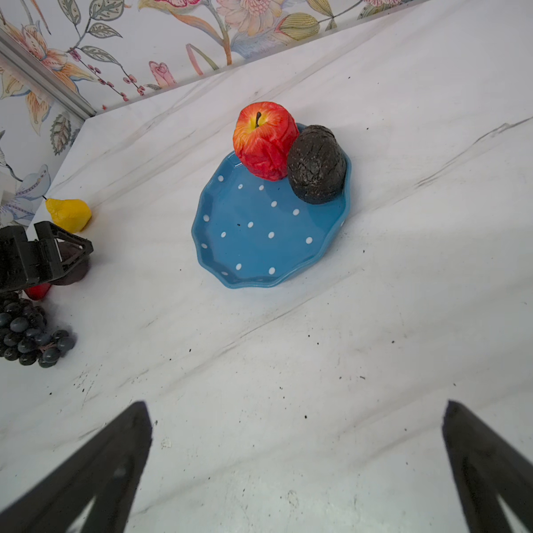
| the blue polka-dot fruit bowl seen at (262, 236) lateral offset from the jaws (centimetres; positive means left) | +3.9 |
| the red apple seen at (265, 128) sideways distance from gripper (centimetres; positive means left) | +3.3 |
| the blue polka-dot fruit bowl offset from the fingertips along pointing direction (centimetres) | 24.1 |
| forward distance from fingertips along the gripper's axis to the red apple seen at (265, 128) (centimetres) | 25.8 |
